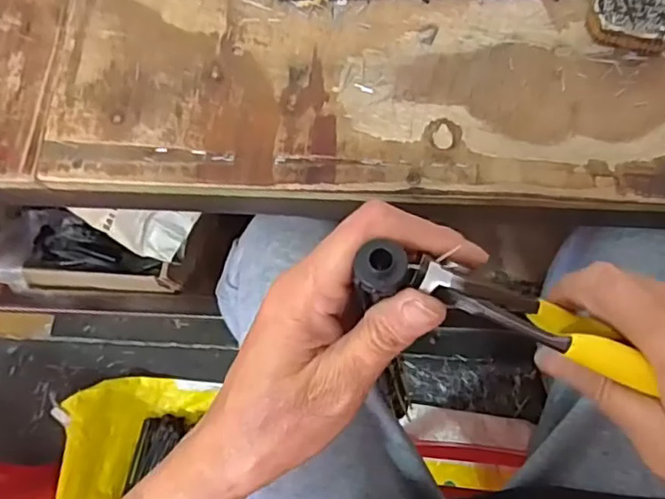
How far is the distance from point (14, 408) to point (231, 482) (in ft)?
3.610

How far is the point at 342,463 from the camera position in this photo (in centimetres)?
43.0

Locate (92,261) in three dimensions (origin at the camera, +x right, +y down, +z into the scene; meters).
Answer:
(-0.377, 0.024, 1.035)

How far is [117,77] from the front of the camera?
459mm

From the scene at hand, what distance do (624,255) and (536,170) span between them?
0.378 feet

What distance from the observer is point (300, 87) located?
1.418ft

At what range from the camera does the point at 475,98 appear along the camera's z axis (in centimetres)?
40.9

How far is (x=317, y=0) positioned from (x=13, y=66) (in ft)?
0.725

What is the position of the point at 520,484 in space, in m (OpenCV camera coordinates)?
(0.154, 0.193, 0.450)

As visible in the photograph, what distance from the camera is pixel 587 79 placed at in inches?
15.64

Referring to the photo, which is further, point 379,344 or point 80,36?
point 80,36

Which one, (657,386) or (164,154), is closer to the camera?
(657,386)

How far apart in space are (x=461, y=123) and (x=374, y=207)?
8.43 inches

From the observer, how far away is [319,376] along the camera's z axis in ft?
0.739

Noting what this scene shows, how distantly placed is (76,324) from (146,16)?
882mm

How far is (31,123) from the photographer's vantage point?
1.510ft

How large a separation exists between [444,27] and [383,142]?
0.323 feet

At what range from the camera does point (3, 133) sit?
18.08 inches

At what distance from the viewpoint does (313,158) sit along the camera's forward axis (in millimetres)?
416

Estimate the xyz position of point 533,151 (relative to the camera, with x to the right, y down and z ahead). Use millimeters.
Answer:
(137, -66, 387)

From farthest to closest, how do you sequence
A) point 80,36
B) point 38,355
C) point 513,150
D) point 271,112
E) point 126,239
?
1. point 38,355
2. point 126,239
3. point 80,36
4. point 271,112
5. point 513,150

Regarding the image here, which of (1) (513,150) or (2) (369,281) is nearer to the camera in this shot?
(2) (369,281)

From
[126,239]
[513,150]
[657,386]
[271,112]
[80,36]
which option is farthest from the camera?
[126,239]
